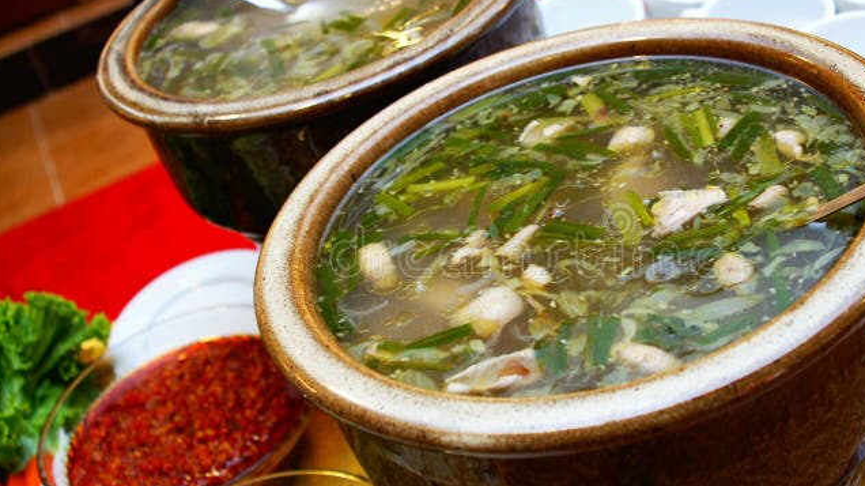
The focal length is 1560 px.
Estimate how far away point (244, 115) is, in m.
1.05
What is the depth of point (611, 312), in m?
0.87
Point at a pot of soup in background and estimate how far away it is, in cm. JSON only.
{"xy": [325, 49], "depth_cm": 116.1}
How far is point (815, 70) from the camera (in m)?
0.94
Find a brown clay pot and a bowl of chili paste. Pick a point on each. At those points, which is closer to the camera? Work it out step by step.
Brown clay pot: pixel (313, 115), depth: about 104.6 cm
Bowl of chili paste: pixel (170, 417), depth: about 116.0 cm
Compare the depths: 104.6 < 116.0
Closer to the camera: brown clay pot
